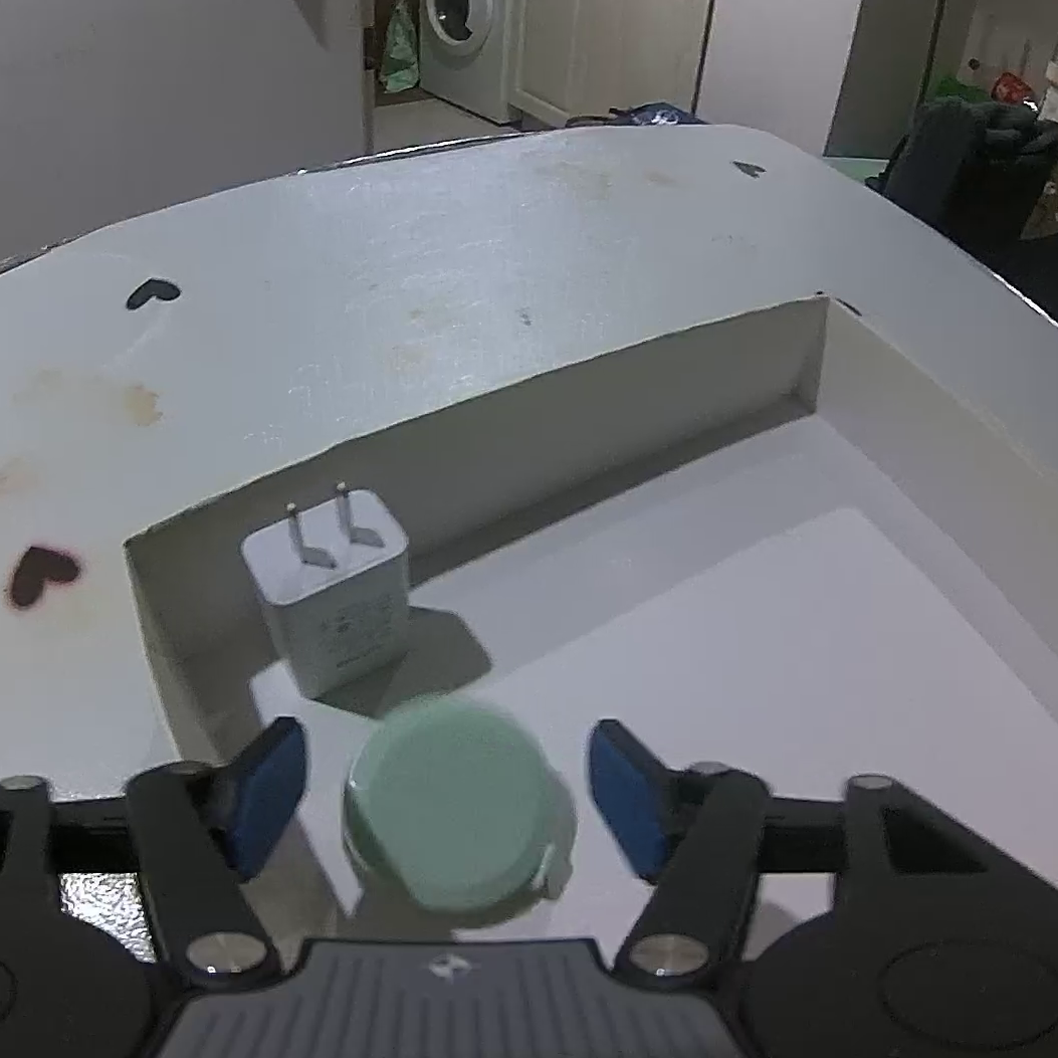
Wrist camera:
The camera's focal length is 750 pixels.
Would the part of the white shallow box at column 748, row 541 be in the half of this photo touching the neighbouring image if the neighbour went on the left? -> no
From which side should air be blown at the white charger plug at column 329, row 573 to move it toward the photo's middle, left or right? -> left
